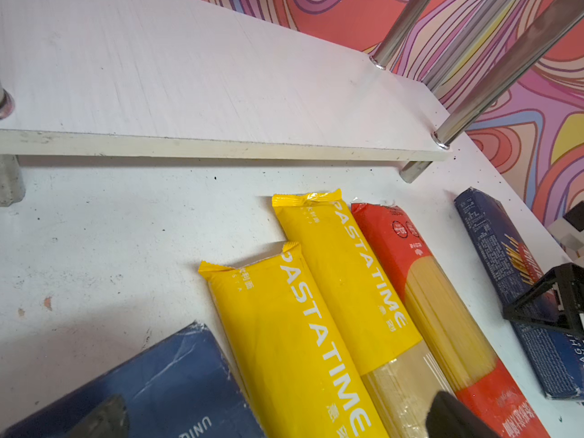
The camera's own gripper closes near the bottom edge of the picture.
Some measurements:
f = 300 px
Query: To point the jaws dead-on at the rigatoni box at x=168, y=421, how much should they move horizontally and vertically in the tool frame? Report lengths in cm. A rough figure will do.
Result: left 4, down 2
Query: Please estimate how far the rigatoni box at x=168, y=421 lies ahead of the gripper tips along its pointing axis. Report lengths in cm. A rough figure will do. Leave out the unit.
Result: 1
